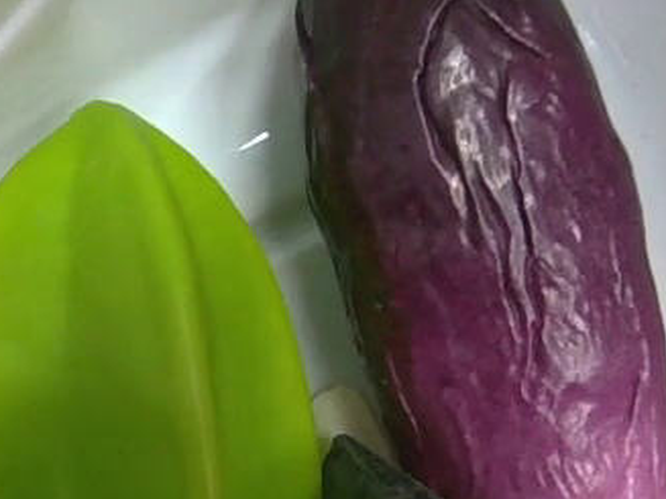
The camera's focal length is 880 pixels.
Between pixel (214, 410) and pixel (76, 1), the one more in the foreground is pixel (214, 410).
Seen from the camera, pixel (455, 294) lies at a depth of 12.3 centimeters.
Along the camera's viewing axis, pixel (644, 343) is 12.9 centimeters out.
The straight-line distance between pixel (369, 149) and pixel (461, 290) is 2.3 centimeters.
